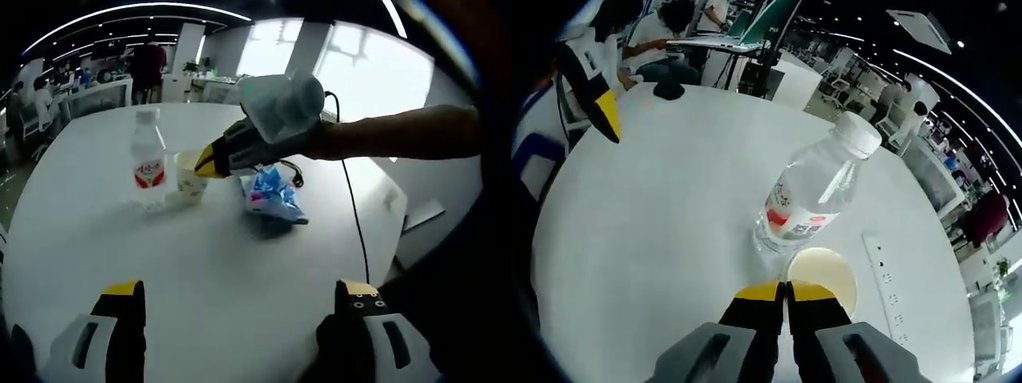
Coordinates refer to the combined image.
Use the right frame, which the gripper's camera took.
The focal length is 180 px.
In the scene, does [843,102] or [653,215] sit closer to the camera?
[653,215]

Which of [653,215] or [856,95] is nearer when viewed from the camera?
[653,215]

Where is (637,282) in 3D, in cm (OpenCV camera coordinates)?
(-14.5, 9.6, 14.5)

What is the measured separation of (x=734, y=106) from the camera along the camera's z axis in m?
0.452

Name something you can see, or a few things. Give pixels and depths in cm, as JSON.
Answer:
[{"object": "bottle", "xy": [812, 194], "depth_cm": 13.9}, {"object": "cup", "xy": [822, 276], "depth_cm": 14.3}, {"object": "white power strip", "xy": [883, 287], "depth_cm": 24.0}]

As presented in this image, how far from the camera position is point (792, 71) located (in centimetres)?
156.7

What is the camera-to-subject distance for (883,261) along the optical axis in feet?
0.914

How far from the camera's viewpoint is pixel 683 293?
160mm

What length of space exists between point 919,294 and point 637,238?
53.0 cm

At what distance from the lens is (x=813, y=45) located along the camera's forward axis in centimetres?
359.6

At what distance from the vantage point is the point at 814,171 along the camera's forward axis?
13.7cm

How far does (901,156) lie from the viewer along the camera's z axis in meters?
0.798

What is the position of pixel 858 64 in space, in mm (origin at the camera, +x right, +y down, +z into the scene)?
(2383, -3498, 3590)

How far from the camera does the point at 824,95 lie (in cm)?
387.6

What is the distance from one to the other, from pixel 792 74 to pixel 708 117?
1637 mm

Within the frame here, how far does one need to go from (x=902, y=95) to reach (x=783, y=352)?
3.658 m

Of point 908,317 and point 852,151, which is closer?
point 852,151
